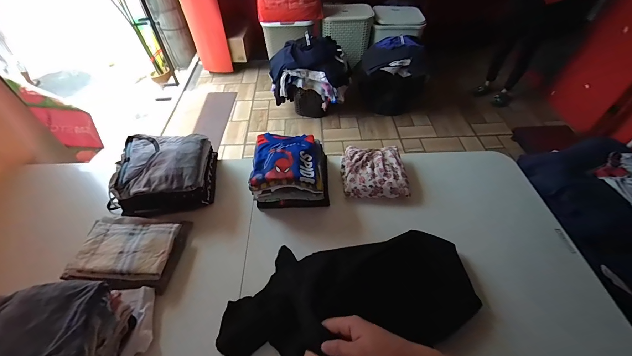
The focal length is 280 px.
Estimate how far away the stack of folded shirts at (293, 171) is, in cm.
87.6
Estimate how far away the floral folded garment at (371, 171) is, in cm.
92.1
